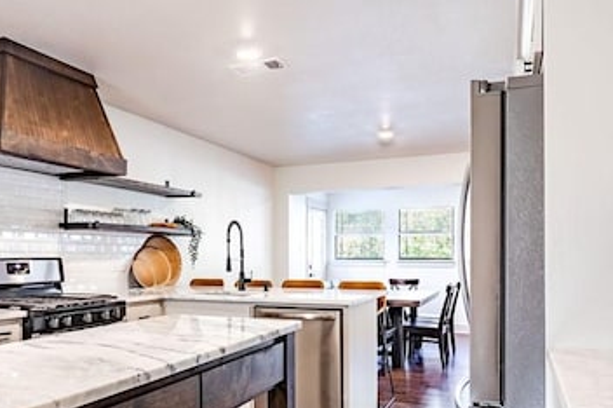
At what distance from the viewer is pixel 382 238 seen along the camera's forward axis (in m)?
9.75

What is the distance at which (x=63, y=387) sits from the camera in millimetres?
1205

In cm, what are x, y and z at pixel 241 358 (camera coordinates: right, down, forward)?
(-24, 57, 199)

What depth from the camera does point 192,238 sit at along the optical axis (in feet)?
19.0

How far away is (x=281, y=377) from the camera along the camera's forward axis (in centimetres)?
233

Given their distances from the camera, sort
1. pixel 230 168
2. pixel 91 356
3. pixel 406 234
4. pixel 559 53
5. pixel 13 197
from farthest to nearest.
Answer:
pixel 406 234 → pixel 230 168 → pixel 13 197 → pixel 559 53 → pixel 91 356

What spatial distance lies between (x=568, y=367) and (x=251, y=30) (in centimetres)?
250

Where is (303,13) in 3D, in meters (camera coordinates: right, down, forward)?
(-0.03, -1.00, 3.10)

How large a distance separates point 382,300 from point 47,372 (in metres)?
4.38

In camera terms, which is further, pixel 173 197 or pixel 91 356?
pixel 173 197

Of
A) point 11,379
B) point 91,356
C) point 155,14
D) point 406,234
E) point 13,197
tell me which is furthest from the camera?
point 406,234

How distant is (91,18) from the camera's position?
10.00ft

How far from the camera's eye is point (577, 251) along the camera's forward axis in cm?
185

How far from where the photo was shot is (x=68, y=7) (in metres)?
2.91

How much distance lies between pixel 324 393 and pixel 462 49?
2362mm

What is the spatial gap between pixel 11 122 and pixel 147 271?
2.26m

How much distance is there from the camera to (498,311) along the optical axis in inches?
78.5

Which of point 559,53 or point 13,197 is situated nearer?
point 559,53

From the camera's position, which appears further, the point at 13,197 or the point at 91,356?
the point at 13,197

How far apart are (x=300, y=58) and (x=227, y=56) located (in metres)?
0.48

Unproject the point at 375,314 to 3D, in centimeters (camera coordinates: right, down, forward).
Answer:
(52, 86, 432)

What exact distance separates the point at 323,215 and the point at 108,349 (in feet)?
27.2

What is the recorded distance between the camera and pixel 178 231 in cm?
527
